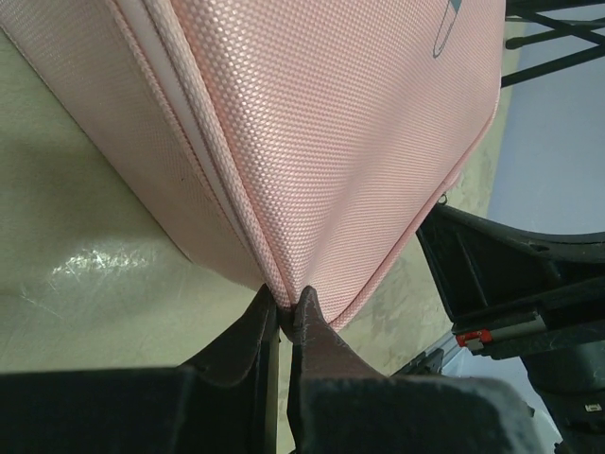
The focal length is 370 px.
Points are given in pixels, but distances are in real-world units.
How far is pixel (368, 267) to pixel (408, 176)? It's about 49 mm.
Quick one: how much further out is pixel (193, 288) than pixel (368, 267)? Looks like 42 mm.
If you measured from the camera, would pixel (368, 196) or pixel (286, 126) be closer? Should be pixel (286, 126).
